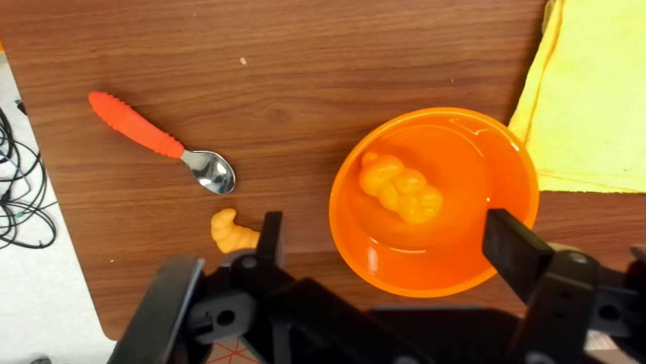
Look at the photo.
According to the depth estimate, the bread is 31.3 centimeters from the camera.
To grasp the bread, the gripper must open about 4.1 centimeters.
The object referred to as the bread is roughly 8.0 centimeters long.
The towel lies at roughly 29.7 centimeters from the camera.
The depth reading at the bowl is 32.8 centimeters.
